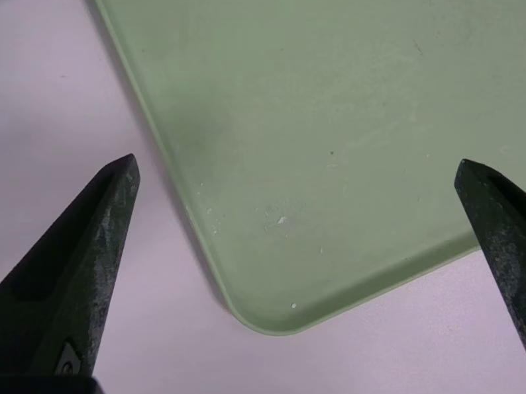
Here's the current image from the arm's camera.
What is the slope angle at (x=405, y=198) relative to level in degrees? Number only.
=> 0
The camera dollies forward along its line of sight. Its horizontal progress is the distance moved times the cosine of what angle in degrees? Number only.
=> 79
